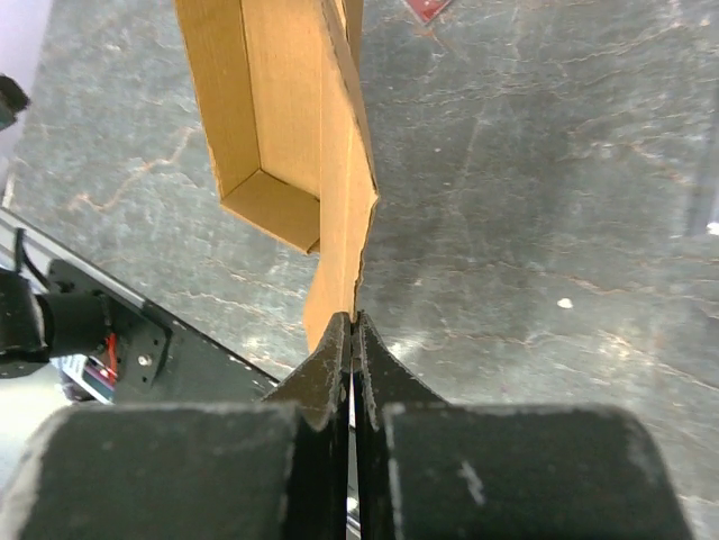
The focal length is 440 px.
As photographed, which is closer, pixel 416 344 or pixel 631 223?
pixel 631 223

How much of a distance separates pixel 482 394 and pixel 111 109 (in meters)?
0.466

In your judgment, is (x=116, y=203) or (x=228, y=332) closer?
(x=228, y=332)

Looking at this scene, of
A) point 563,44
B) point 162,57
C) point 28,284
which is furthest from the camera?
point 162,57

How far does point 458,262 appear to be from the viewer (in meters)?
0.309

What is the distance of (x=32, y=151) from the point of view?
0.528 metres

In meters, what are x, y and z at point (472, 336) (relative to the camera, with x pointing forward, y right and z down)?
(0.304, 0.080, 0.046)

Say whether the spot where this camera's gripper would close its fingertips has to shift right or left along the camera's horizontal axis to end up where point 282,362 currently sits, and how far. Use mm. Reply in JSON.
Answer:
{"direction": "left", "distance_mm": 61}

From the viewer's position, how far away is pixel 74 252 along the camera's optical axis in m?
0.489

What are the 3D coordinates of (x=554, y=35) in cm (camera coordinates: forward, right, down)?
(28.5, 12.9, -15.4)

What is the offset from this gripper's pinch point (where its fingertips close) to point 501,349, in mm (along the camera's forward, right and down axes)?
(147, 100, 35)

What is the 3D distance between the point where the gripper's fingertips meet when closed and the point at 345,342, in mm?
33

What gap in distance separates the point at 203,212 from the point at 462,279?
247 millimetres

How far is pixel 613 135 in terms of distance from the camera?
270mm

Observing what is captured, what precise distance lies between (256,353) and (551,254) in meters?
0.248

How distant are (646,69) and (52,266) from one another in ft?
1.917

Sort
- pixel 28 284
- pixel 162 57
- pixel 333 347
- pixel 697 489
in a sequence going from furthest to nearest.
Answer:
pixel 162 57 > pixel 28 284 > pixel 697 489 > pixel 333 347

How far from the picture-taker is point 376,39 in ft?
1.112

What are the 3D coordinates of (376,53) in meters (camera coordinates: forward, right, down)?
(0.338, 0.015, -0.168)

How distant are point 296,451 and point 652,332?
0.948 ft

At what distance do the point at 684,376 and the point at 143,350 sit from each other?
438mm

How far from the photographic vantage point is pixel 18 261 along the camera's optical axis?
521 mm

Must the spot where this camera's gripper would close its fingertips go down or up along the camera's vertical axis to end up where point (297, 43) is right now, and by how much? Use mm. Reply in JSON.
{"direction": "up", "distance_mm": 153}

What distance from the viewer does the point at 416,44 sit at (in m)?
0.325

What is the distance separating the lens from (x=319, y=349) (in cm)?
11.1

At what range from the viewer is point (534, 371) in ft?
0.943

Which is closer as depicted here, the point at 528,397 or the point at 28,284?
the point at 528,397
